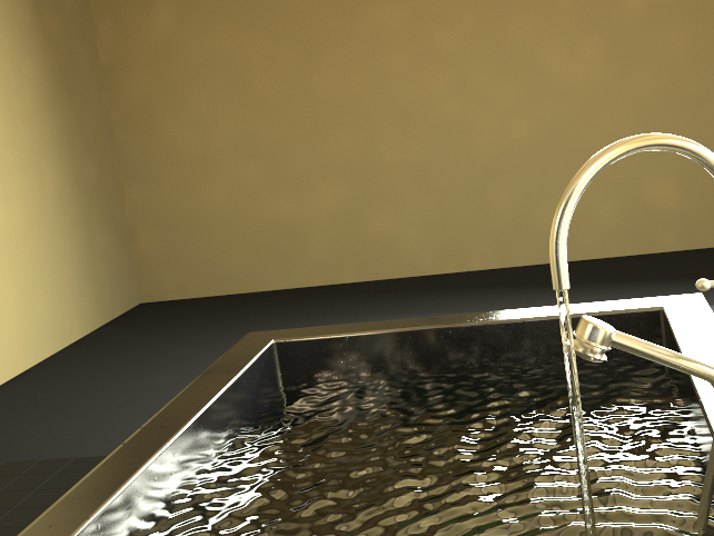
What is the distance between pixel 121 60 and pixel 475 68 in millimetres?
2439

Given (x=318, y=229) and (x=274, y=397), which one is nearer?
(x=274, y=397)

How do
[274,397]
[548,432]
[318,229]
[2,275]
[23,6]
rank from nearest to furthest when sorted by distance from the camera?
1. [548,432]
2. [274,397]
3. [2,275]
4. [23,6]
5. [318,229]

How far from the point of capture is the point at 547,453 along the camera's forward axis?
1750mm

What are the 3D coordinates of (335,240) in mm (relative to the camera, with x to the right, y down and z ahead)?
(-147, -186, 6680)

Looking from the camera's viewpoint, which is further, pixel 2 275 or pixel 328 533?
pixel 2 275

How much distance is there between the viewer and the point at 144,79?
6719 millimetres

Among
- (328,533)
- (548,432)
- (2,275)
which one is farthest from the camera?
(2,275)

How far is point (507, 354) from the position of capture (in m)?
2.23

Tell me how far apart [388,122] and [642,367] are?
449 cm

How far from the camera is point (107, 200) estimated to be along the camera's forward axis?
22.0 ft

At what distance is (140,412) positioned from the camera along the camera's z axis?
4510mm

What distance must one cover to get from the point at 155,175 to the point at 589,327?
231 inches

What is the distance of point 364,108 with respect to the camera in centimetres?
645

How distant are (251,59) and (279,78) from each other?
0.75 ft

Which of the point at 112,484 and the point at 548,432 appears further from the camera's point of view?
the point at 548,432

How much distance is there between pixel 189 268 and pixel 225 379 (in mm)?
4959

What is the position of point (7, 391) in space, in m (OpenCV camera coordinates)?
(-1.82, 0.64, 5.19)

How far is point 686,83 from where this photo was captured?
601 centimetres

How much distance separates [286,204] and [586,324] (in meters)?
5.49

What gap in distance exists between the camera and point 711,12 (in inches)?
232

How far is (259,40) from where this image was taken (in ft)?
21.3

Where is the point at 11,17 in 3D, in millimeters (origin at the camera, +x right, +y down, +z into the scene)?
(-2038, -1478, 5712)
